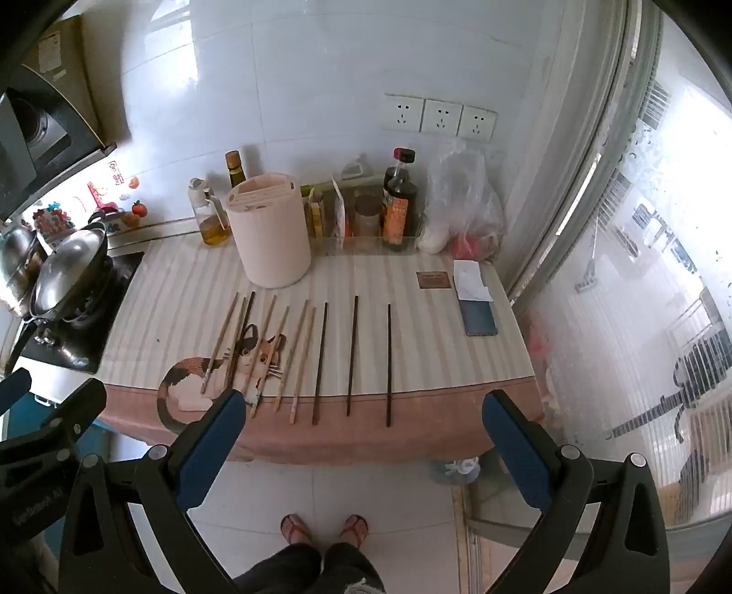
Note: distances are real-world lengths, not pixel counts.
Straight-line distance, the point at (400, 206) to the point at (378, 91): 25.2 centimetres.
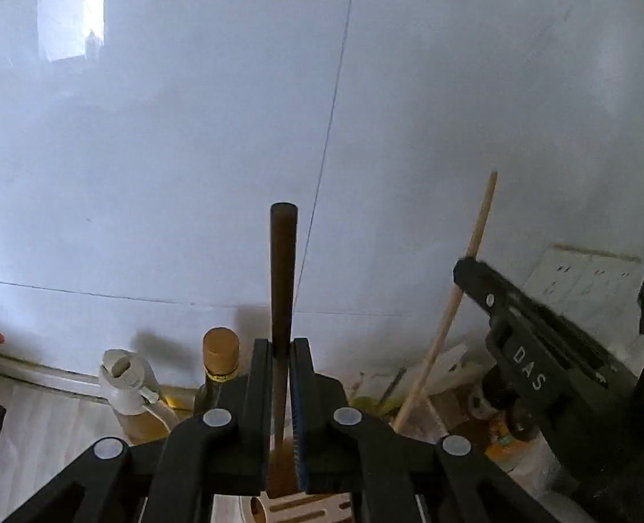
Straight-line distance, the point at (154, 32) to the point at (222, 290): 21.6 centimetres.
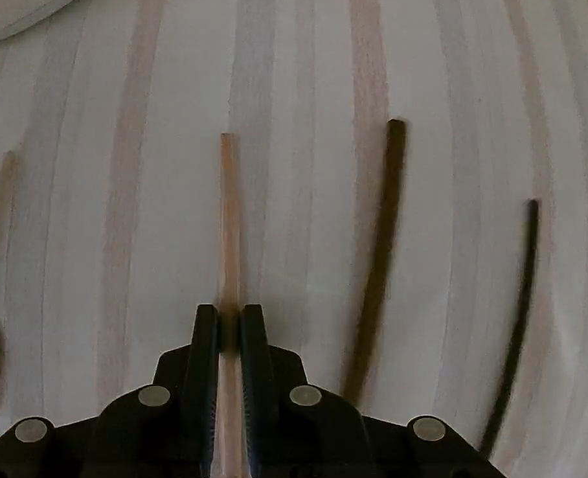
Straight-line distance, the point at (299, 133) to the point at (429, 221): 4.7 centimetres.
